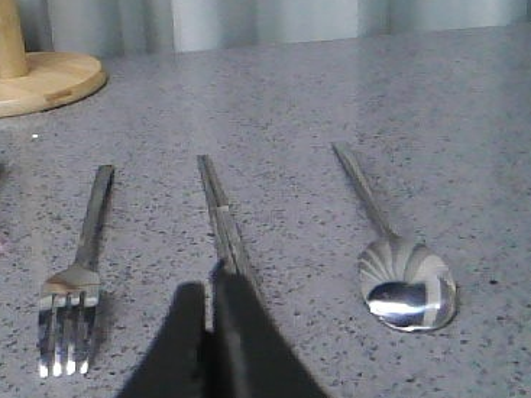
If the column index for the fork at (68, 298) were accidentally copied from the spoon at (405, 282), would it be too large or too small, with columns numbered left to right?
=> too large
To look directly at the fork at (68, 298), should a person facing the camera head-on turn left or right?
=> right
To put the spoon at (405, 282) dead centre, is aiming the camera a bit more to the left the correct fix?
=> no
